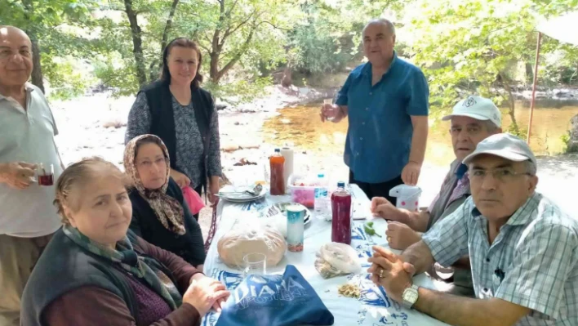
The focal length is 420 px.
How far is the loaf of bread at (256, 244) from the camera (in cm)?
159.7
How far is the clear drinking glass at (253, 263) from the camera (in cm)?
140.9
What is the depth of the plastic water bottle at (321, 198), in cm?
211.7
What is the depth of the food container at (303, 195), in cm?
223.8
